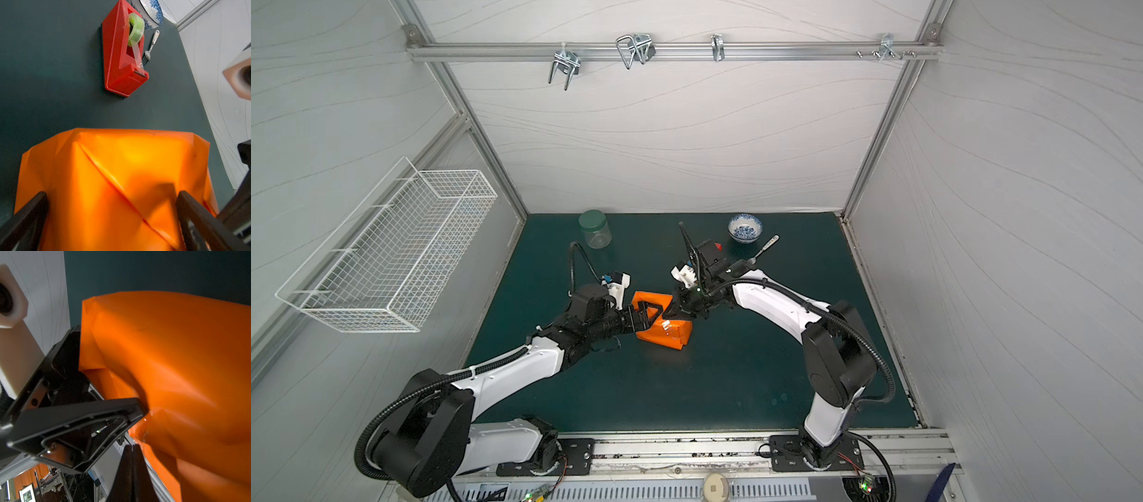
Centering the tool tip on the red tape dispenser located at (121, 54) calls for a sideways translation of 20 mm right.
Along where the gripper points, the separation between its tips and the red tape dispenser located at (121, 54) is 201 mm.
